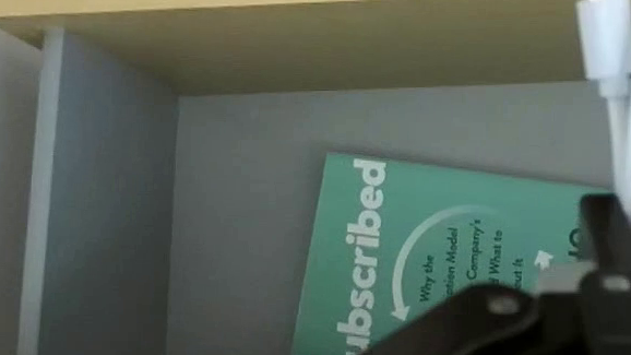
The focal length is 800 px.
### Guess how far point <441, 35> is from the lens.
20.1 inches.

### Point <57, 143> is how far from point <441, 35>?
9.7 inches.

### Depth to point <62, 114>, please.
21.3 inches.

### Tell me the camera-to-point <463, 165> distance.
23.1 inches.

